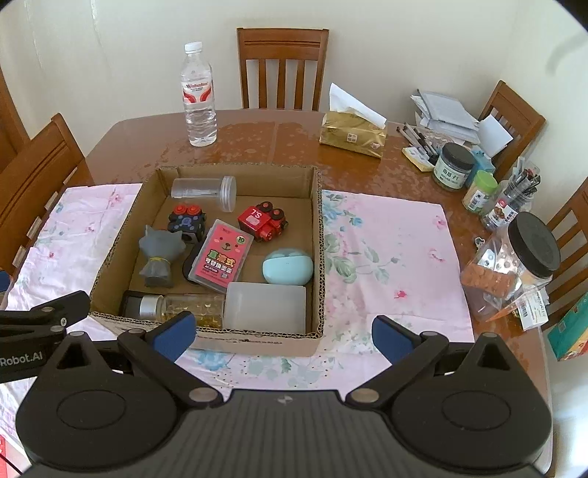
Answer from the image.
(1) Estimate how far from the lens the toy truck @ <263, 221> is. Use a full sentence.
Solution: Looking through the camera, the toy truck @ <263, 221> is about 34.8 cm away.
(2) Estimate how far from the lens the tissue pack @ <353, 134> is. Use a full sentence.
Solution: Looking through the camera, the tissue pack @ <353, 134> is about 48.2 cm away.
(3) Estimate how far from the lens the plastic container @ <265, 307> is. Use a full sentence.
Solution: Looking through the camera, the plastic container @ <265, 307> is about 26.8 cm away.
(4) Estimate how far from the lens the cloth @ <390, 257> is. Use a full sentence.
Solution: Looking through the camera, the cloth @ <390, 257> is about 37.0 cm away.
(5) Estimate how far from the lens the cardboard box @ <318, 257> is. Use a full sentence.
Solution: Looking through the camera, the cardboard box @ <318, 257> is about 28.3 cm away.
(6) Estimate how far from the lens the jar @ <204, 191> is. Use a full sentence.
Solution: Looking through the camera, the jar @ <204, 191> is about 36.6 cm away.
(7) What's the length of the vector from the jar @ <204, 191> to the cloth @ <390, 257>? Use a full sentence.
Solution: The Euclidean distance from the jar @ <204, 191> to the cloth @ <390, 257> measures 27.7 cm.
